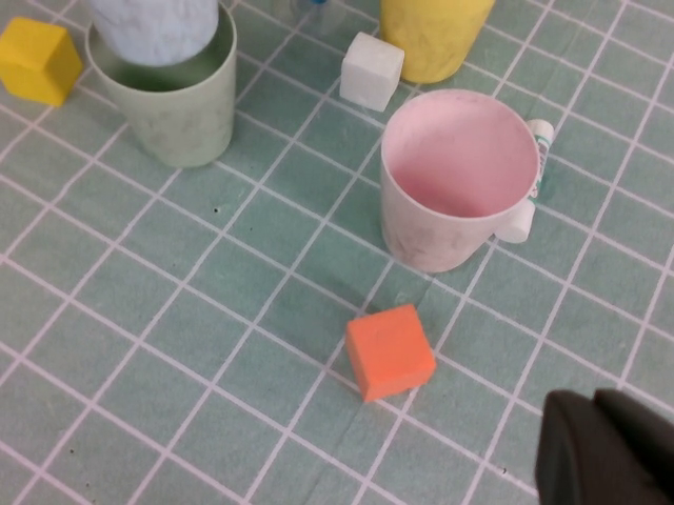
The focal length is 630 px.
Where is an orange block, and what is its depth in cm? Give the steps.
Location: (391, 351)
Endpoints: (378, 312), (402, 392)
Apparent size = √((402 - 378)² + (392 - 312)²) = 84 px
Physical size ≈ 4.7 cm
Distance from the camera = focal length · physical size / apparent size = 630 · 4.7 / 84 = 35.2 cm
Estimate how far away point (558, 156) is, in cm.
43.6
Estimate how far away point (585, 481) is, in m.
0.082
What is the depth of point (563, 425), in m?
0.100
